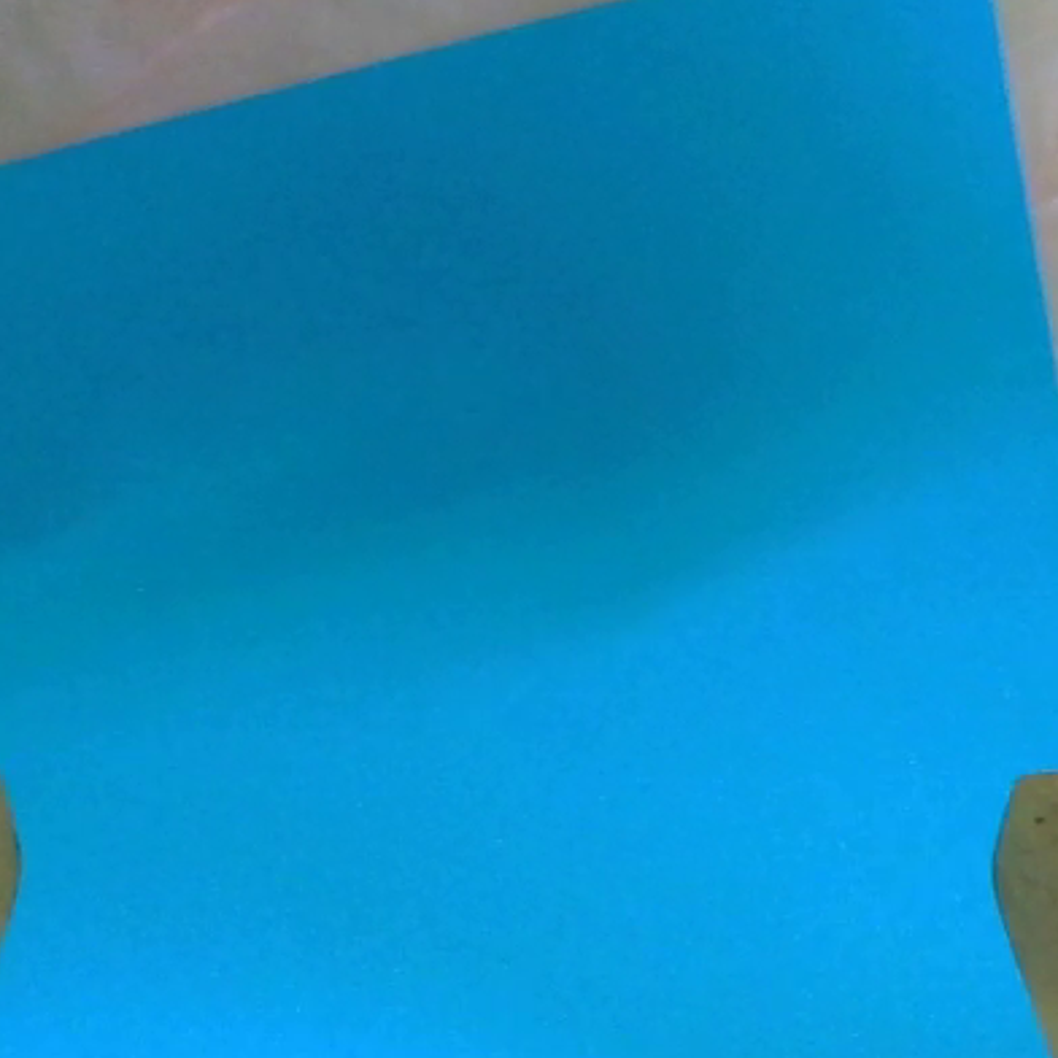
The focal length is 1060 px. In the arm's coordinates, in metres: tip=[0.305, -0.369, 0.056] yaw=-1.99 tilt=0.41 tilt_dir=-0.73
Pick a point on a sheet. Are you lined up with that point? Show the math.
Sheet: at (438, 538)
Where the gripper would land: (463, 626)
Offset right in the image ≈ -0.003 m
Offset up in the image ≈ 0.012 m
Image right, in the arm's axes = (cos(yaw), sin(yaw)) = (cos(-1.99), sin(-1.99)) = (-0.407, -0.913)
Image up, in the arm's axes = (-sin(yaw), cos(yaw)) = (0.913, -0.407)
Move = offset right × image right + offset up × image up = -0.003 × (-0.407, -0.913) + 0.012 × (0.913, -0.407) = (0.012, -0.002) m
Goal = tip + move = (0.305, -0.369) + (0.012, -0.002) = (0.317, -0.371) m
Length of the move = √(0.012² + (-0.002)²) = 0.012 m
Lined up (within 0.02 m)? 0.012 < 0.02, so yes
